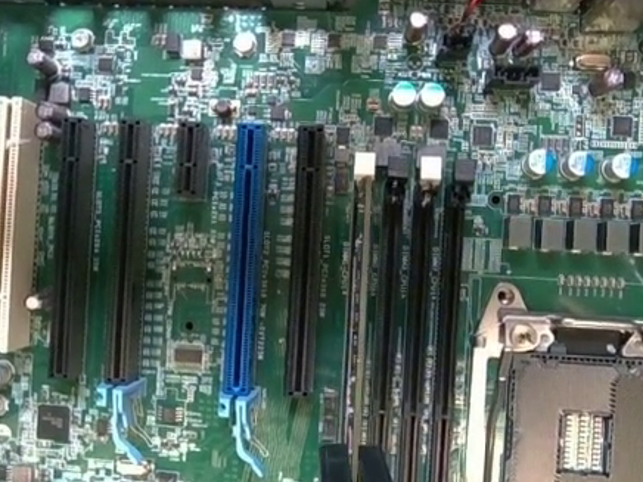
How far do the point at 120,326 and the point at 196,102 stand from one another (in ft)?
0.272

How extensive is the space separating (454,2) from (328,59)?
0.047 m

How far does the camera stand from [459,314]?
7.83 inches

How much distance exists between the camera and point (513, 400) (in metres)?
0.197

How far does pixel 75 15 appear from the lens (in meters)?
0.206

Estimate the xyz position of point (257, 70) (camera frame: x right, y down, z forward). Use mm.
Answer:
(-23, -60, 204)

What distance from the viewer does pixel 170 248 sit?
0.204 metres

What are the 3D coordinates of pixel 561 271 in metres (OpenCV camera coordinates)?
(0.081, 0.010, 0.198)

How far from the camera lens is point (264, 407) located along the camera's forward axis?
7.93 inches

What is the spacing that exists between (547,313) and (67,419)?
0.172m

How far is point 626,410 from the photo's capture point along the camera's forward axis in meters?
0.195

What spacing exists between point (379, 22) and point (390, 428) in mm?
140

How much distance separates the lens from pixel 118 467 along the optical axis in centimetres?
20.3

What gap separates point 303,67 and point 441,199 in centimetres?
6.7

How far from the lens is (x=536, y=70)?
0.626 ft

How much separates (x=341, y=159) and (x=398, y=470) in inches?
4.26

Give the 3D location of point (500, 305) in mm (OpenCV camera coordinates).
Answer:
(61, 22, 198)

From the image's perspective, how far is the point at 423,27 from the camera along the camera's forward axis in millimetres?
191
